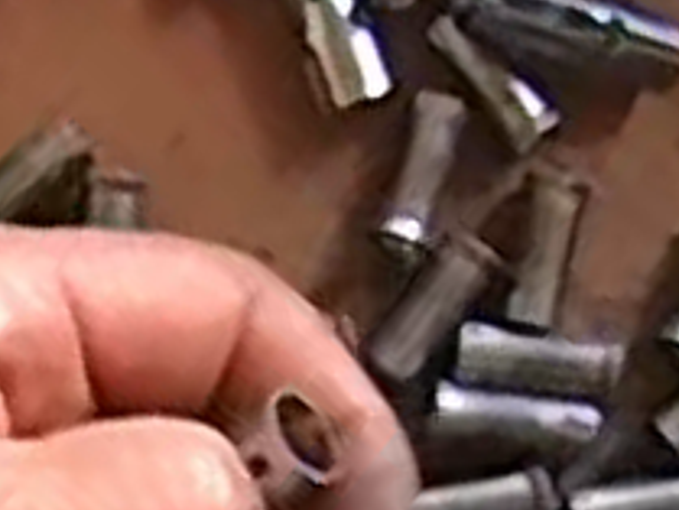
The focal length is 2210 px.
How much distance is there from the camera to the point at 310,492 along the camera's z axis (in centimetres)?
26.5

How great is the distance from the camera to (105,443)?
0.238 m

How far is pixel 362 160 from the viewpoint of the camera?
14.05 inches

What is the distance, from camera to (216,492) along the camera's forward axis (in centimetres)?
23.7

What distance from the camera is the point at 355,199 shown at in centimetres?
35.5

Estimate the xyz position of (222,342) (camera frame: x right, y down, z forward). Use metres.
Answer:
(-0.014, 0.011, 0.269)

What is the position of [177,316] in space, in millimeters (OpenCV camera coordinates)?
(-20, 7, 267)

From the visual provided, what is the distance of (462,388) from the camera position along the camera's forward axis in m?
0.345

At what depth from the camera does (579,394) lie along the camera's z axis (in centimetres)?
34.5

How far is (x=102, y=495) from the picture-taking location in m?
0.233

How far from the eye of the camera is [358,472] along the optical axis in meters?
0.268

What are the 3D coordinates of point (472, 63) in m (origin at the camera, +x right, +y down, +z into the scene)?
(0.021, -0.031, 0.352)
